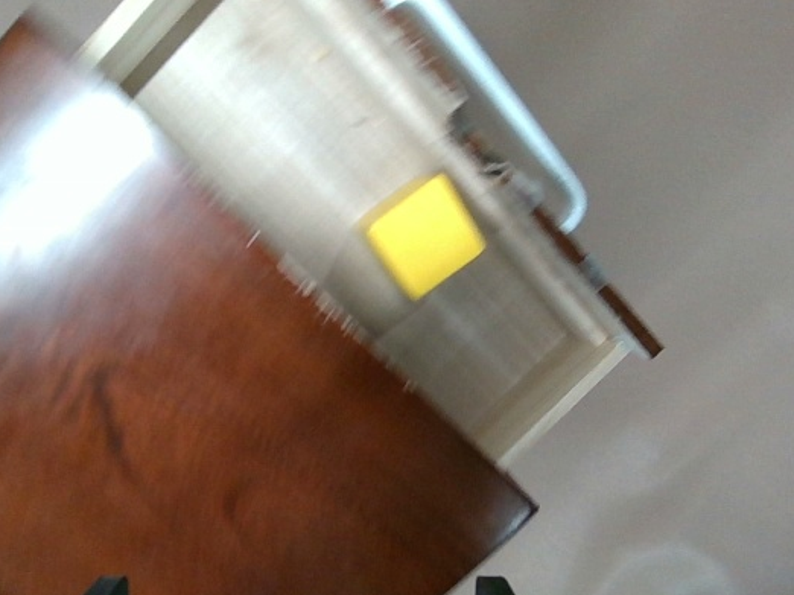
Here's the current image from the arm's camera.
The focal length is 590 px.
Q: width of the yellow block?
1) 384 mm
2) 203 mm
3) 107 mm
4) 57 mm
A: 4)
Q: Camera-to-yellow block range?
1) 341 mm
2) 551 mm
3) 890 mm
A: 1)
